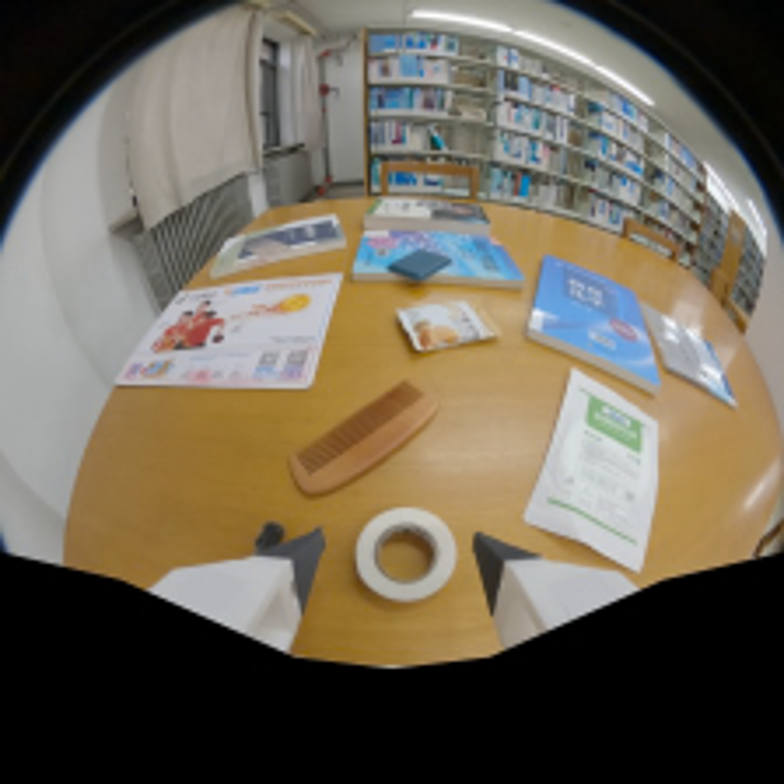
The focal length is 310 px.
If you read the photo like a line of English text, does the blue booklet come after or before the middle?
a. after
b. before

a. after

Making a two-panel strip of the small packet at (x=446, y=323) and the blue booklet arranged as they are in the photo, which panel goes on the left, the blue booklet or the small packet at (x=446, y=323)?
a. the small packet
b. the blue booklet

a. the small packet

